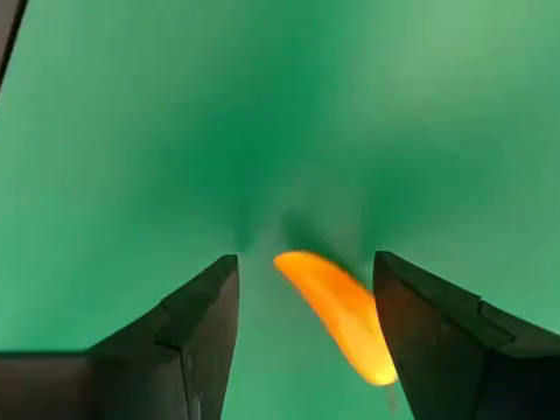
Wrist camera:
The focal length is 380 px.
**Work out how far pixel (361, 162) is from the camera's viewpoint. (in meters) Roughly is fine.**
0.11m.

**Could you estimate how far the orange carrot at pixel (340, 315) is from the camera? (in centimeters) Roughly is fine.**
I'd estimate 11cm.

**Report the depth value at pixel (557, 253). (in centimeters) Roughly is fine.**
Its depth is about 12cm.

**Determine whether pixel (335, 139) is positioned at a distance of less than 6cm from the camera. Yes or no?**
No.

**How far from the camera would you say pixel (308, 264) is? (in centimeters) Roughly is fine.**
I'd estimate 11cm.

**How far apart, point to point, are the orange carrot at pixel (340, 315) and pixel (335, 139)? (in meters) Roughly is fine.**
That's roughly 0.05m.

